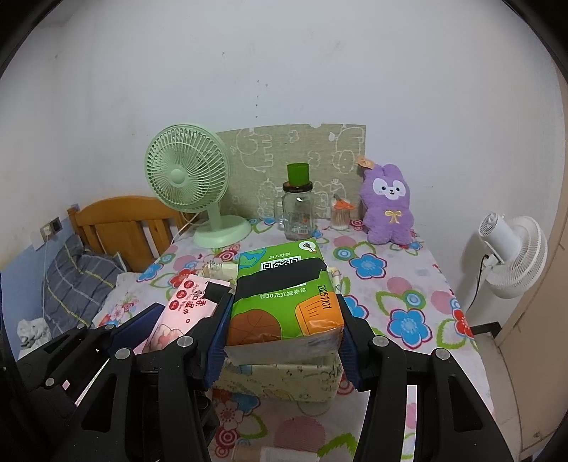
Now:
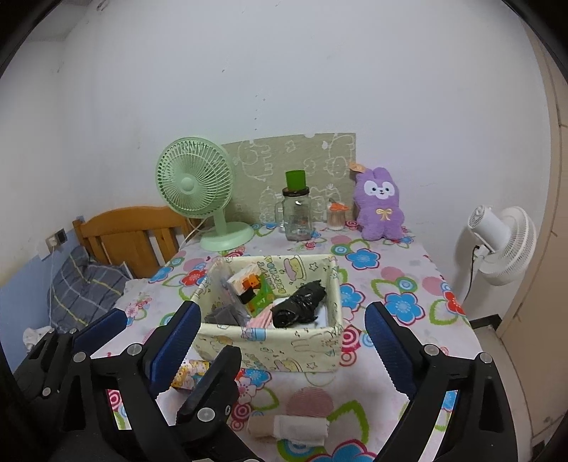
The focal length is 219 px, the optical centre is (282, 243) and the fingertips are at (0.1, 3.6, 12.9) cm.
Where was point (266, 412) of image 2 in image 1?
[253, 440]
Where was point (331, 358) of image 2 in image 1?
[327, 392]
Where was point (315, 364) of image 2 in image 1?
[309, 395]
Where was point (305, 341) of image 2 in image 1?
[298, 378]
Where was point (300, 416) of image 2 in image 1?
[288, 449]
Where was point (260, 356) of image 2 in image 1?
[247, 385]
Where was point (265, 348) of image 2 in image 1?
[253, 379]
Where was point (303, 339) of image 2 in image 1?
[296, 377]
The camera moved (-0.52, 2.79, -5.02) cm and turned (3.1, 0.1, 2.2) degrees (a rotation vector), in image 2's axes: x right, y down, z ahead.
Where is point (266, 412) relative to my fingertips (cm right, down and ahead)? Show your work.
Match in image 1: (253, 440)
Lens distortion: too large to triangulate
Depth ≈ 21.0 cm
Right of the camera ≈ -1.9 cm
Down from the camera ≈ 20.6 cm
Offset = (right, down, depth) - fingertips = (-1.9, 20.6, 21.0) - (0.1, 3.6, 12.9) = (-2.0, 17.0, 8.1) cm
Between the fingers? no
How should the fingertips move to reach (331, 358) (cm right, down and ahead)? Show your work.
Match in image 1: (327, 392)
Lens distortion: too large to triangulate
Depth ≈ 23.1 cm
Right of the camera ≈ 5.8 cm
Down from the camera ≈ 13.6 cm
Offset = (right, down, depth) - fingertips = (5.8, 13.6, 23.1) - (0.1, 3.6, 12.9) = (5.7, 10.0, 10.2) cm
Between the fingers? no
